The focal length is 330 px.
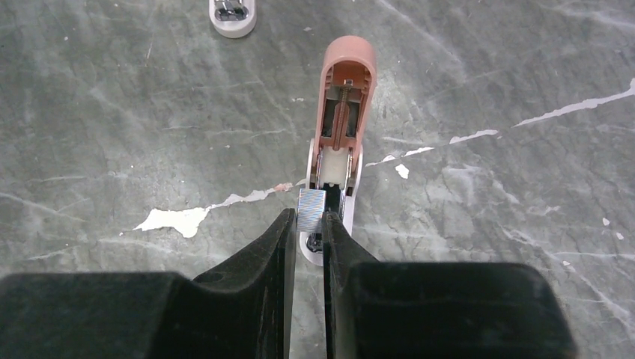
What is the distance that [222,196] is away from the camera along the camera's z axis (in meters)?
0.182

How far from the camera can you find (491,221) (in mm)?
184

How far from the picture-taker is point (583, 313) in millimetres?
177

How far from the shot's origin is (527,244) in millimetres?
183

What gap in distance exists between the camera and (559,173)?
190mm

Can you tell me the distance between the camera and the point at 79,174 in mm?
182

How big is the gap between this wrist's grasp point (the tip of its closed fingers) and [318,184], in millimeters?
21

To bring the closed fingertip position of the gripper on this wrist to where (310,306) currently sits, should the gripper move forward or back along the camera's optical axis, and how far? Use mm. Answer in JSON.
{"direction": "forward", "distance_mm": 24}

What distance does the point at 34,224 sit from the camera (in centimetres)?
17.7

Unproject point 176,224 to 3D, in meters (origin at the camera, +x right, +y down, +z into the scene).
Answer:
(-0.081, 0.026, 0.179)

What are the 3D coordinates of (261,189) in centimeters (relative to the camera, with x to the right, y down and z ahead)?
(-3.5, 0.7, 18.4)

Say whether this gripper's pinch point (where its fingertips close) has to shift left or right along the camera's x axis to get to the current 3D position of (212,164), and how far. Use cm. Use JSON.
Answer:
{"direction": "left", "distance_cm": 5.8}

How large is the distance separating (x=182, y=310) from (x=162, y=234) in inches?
6.27

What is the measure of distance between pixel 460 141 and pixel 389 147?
42 mm

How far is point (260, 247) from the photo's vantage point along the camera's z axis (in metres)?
0.096

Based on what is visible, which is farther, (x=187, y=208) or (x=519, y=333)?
(x=187, y=208)

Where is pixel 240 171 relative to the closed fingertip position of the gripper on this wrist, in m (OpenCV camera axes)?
(-0.041, -0.022, 0.036)

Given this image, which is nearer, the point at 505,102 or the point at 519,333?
the point at 519,333

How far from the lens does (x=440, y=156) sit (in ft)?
0.623

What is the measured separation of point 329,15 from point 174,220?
15.4 cm

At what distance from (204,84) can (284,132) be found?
0.057 metres

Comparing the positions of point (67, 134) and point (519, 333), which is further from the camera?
point (67, 134)

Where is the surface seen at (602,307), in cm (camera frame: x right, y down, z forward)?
(15.5, 7.2, 17.8)

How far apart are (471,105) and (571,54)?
7.7 centimetres

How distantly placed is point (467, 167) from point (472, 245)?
4.5 cm
